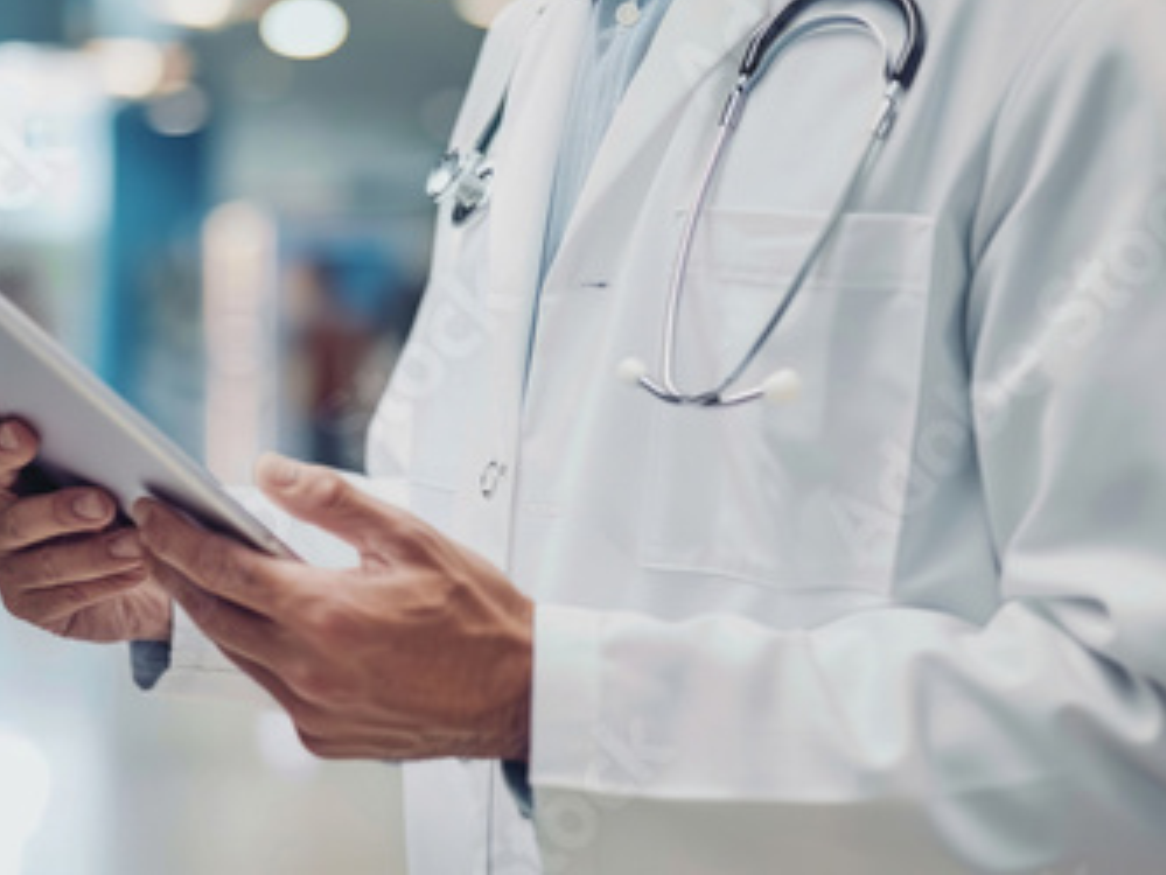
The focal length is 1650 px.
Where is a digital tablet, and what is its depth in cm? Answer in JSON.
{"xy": [61, 404], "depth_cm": 65.9}
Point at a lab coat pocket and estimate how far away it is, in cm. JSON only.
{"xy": [810, 439], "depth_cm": 72.4}
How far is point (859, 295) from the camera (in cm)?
71.5
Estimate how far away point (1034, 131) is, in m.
0.67
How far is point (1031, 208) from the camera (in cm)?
66.5
